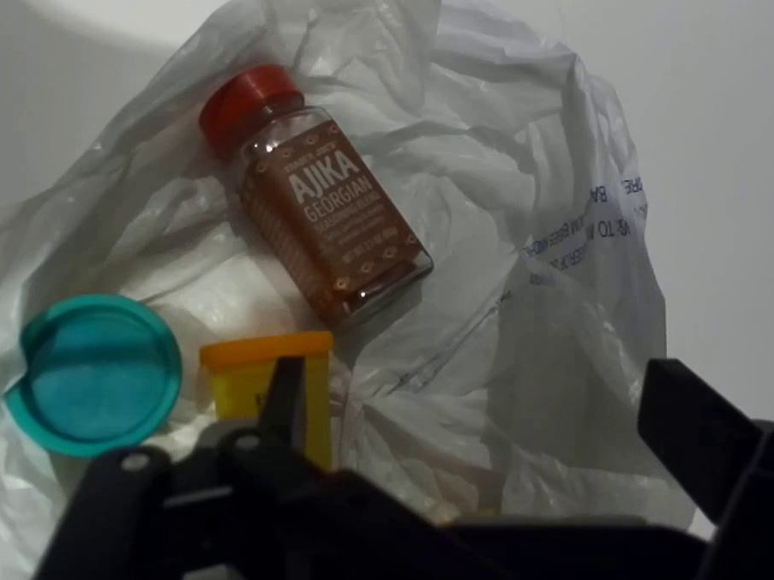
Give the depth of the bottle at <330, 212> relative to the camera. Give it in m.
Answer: 0.233
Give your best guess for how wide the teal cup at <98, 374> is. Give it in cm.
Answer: 4.6
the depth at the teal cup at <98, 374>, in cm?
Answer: 19.2
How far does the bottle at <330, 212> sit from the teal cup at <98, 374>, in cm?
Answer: 9.7
